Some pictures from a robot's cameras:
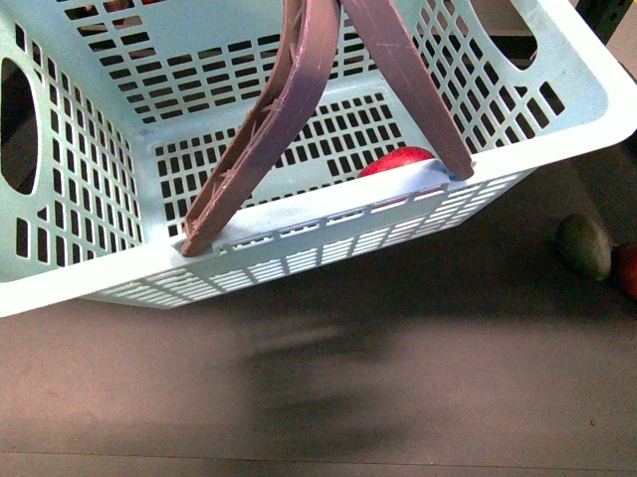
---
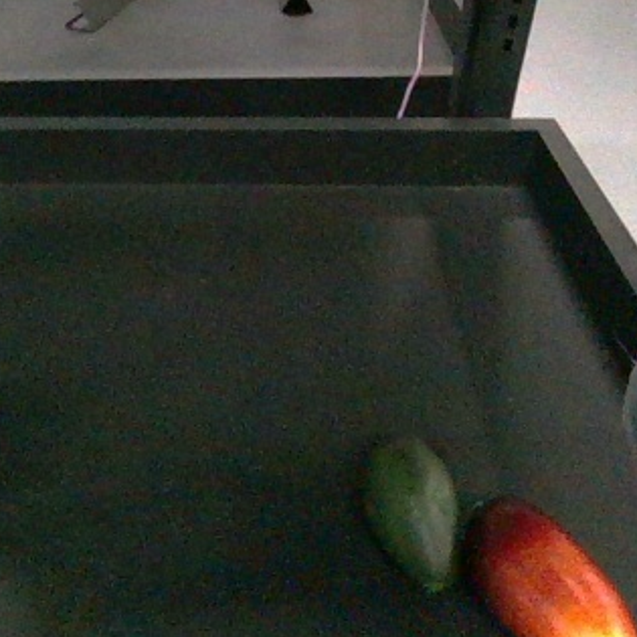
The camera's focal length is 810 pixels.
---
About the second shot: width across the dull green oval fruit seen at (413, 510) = 5 cm.
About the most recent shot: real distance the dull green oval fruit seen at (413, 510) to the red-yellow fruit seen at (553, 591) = 9 cm.
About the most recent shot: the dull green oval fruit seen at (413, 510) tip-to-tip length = 9 cm.
